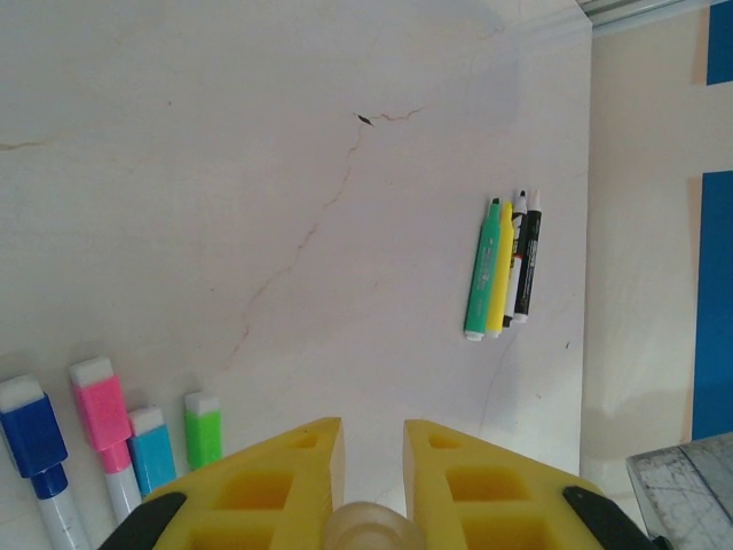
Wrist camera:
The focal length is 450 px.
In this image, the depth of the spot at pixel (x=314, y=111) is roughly 238 mm.
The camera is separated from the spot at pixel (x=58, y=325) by 153 mm.
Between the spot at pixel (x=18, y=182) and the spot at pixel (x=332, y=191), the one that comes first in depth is the spot at pixel (x=18, y=182).
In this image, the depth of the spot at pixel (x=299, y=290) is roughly 235 mm.
